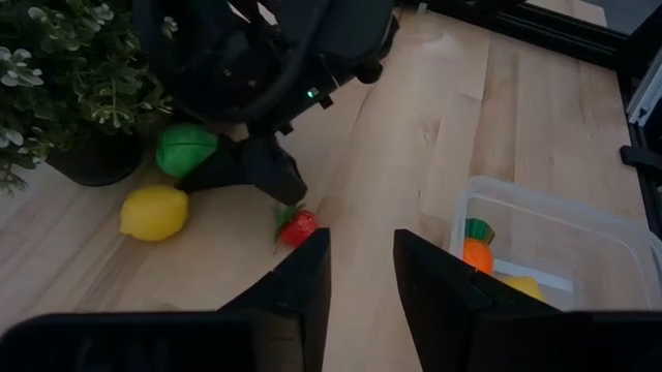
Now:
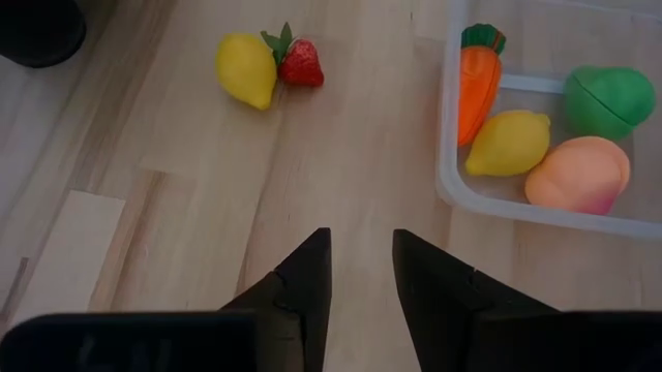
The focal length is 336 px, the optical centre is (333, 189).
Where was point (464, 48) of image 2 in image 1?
[466, 237]
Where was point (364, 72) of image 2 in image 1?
[374, 238]
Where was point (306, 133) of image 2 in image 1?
hidden
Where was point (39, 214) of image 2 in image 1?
hidden
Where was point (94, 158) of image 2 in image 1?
[111, 283]
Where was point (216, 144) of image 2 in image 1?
[229, 287]
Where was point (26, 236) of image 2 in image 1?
hidden
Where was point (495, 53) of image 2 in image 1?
[487, 245]
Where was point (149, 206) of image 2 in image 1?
hidden
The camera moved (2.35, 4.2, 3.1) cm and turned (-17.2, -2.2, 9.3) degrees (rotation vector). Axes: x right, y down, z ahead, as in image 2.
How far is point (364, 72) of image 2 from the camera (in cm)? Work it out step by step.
Match in image 1: (374, 238)
Lens distortion: small
With the camera's turn undone = (374, 238) rotated by (17.2, 2.2, -9.3) degrees = (387, 128)
Parallax in y = 128 - 72 = 56 px
Pixels from centre = 128 - 189 = -61 px
Depth = (focal length · move down - pixels from centre · move ahead) / parallax = (336 · 4.2 - (-61) · 3.1) / 56 = (1411.2 - (-189.1)) / 56 = 1600.3 / 56 = 28.6 cm
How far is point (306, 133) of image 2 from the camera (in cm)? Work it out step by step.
Match in image 1: hidden, so can't triangulate
Estimated depth ≈ 26.3 cm
